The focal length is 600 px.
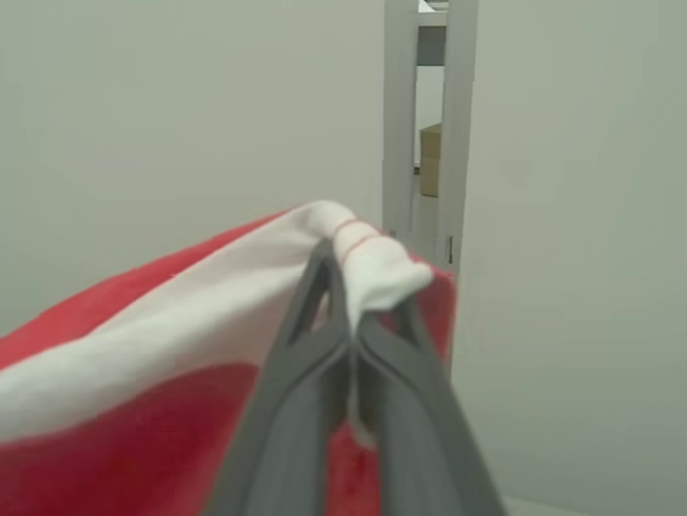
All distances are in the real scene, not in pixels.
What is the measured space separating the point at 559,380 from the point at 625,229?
206mm

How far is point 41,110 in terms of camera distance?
84.3 centimetres

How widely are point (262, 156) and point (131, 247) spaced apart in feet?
0.86

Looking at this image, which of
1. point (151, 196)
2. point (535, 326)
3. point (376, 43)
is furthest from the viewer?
point (151, 196)

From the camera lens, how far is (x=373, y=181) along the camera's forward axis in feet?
2.43

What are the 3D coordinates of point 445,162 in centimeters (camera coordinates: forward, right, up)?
(70.3, 12.1, 11.3)

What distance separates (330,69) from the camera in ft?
2.32

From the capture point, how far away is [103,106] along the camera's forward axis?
2.665 ft

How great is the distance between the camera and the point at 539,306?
731 mm

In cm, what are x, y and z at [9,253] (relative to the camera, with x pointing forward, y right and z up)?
(95.8, -54.1, 0.7)

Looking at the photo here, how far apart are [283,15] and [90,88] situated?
12.07 inches

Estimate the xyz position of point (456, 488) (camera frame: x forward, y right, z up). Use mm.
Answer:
(64, 12, -24)

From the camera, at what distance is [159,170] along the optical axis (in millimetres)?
821

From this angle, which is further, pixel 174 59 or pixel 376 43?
pixel 174 59

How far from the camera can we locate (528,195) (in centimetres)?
68.8

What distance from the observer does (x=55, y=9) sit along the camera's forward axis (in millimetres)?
779

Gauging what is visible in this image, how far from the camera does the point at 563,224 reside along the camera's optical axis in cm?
68.7

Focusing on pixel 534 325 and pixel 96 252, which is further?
pixel 96 252

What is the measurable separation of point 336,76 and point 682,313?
0.48m

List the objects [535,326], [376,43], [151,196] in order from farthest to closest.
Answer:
[151,196]
[535,326]
[376,43]

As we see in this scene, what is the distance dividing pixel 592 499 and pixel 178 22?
2.661ft

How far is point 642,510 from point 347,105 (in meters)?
0.63
